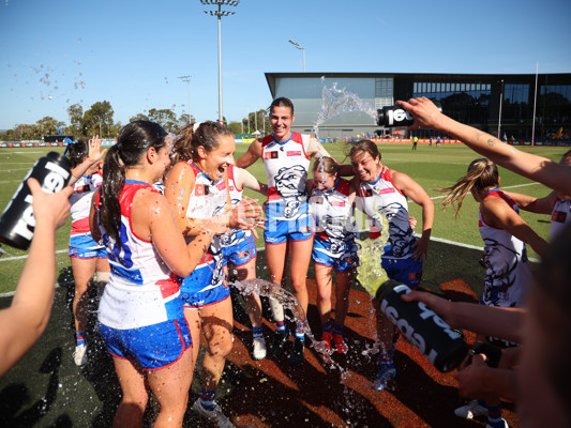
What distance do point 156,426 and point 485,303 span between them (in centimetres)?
296

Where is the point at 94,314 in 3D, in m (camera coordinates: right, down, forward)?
(-2.67, 1.40, 5.09)

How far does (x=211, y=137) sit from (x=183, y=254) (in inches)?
55.0

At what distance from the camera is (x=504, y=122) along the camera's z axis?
69000 millimetres

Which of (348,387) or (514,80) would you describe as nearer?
(348,387)

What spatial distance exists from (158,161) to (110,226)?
539 mm

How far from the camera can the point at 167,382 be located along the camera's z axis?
2.30m

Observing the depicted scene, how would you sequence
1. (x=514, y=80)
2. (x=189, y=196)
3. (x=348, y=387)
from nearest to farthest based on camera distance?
(x=189, y=196), (x=348, y=387), (x=514, y=80)

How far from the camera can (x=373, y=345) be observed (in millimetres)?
4393

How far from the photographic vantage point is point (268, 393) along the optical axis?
359cm

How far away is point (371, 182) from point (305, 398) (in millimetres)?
2302

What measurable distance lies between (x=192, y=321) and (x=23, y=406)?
186 cm

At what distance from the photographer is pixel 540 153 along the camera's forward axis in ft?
117

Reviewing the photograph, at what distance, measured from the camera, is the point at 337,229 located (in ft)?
14.1

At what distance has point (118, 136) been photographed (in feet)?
7.94

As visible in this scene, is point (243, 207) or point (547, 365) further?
point (243, 207)

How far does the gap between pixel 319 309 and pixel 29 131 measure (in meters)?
82.0

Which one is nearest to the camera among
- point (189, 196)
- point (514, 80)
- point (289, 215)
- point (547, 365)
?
point (547, 365)

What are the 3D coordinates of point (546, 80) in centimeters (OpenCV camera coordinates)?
(4723, -2410, 6555)

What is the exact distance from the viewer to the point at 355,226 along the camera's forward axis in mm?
4358

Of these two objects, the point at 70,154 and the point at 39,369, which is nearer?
the point at 70,154

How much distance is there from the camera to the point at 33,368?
3905 mm

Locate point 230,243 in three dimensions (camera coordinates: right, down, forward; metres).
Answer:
(-0.67, 0.36, 4.48)
